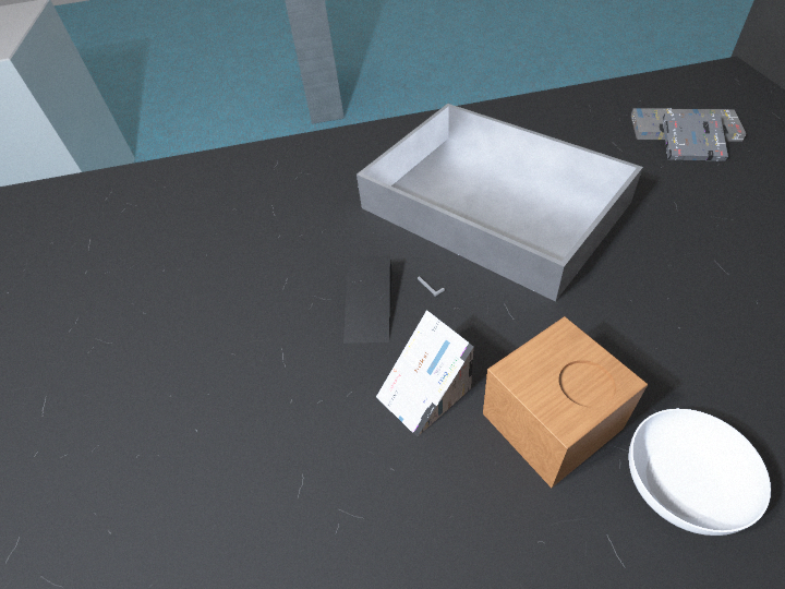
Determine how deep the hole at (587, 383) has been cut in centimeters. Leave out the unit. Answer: 0.4
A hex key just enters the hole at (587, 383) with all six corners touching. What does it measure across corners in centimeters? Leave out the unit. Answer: 4.3
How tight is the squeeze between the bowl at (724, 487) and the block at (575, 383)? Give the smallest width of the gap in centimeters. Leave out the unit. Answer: 1.2
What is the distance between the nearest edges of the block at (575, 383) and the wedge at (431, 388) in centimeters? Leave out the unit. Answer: 2.6
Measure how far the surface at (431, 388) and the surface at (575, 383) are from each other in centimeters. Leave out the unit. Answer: 12.5
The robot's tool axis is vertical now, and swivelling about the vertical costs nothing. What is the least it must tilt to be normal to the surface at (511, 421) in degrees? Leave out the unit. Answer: 90
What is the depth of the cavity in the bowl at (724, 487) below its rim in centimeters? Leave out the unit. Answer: 3.2
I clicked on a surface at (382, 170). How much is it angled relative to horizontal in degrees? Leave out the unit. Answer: 90
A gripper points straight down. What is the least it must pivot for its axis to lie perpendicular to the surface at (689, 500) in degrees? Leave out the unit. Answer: 0
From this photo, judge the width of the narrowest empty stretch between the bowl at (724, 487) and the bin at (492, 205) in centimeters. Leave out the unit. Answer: 16.3
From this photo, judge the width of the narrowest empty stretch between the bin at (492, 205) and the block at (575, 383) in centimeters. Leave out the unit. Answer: 8.3
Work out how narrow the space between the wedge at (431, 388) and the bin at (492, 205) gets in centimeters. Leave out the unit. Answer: 13.6
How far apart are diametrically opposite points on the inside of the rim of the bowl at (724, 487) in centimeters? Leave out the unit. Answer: 9.6
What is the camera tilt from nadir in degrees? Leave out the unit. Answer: 41
